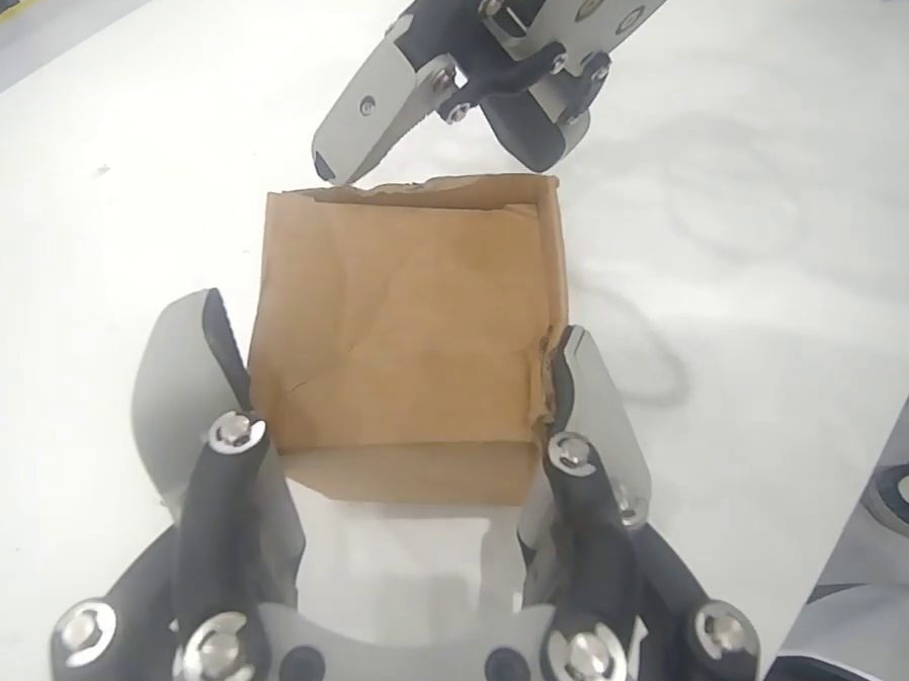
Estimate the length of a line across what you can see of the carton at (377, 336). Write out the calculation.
True size ~ 8.0 cm
Endpoints: (252, 333), (557, 341)
Size in the image = sqrt((557 - 252)**2 + (341 - 333)**2) = 305 px
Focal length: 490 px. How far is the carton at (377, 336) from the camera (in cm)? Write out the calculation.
Distance from the camera = focal length * true size / size in the image = 490 * 8.0 / 305 = 12.9 cm
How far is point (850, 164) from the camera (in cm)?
23.5
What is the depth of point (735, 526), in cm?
16.6
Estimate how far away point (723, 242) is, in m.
0.22
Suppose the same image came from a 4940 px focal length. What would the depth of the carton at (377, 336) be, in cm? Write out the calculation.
Distance from the camera = focal length * true size / size in the image = 4940 * 8.0 / 305 = 129.6 cm
